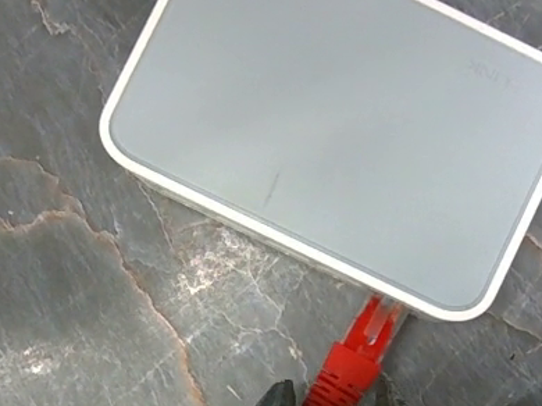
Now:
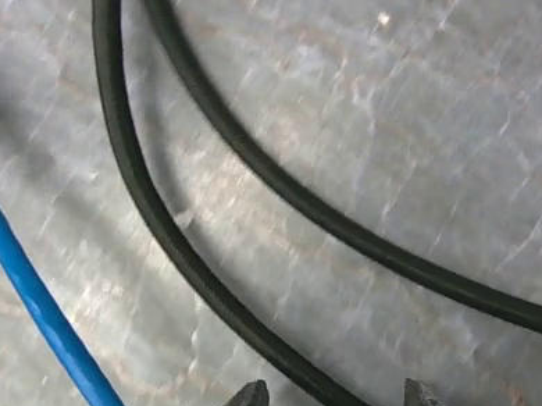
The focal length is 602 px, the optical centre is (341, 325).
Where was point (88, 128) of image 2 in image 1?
out of view
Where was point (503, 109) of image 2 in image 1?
out of view
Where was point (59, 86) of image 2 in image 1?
out of view
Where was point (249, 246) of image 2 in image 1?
out of view
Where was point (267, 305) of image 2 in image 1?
out of view
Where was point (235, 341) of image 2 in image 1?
out of view
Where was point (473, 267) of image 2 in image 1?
out of view
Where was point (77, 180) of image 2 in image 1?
out of view
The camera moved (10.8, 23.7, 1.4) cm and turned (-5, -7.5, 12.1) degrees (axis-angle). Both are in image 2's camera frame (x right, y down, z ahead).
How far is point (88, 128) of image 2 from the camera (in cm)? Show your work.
Match in image 1: out of view, so can't triangulate
Depth by eye ≈ 16.4 cm
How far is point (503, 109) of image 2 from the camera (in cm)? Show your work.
Match in image 1: out of view, so can't triangulate
Depth by eye ≈ 15.3 cm
